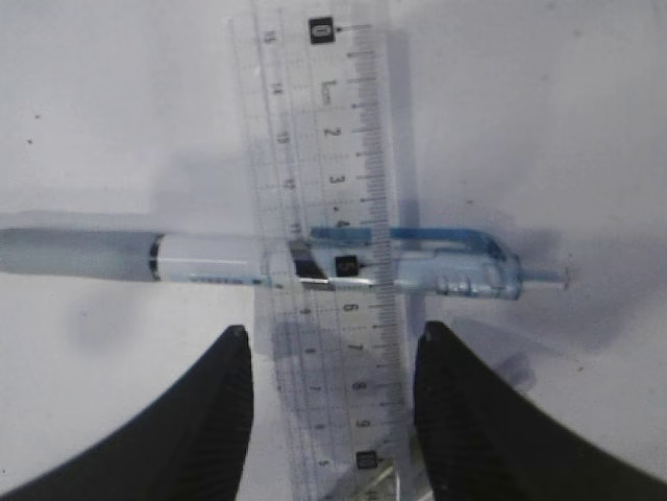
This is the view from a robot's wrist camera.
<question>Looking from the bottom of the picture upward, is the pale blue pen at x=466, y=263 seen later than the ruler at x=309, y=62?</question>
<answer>no</answer>
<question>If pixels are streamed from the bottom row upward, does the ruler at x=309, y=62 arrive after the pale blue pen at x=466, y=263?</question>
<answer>yes</answer>
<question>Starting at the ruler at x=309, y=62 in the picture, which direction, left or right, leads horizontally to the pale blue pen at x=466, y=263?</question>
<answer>right</answer>
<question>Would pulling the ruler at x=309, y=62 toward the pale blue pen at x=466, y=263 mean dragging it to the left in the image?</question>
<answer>no</answer>
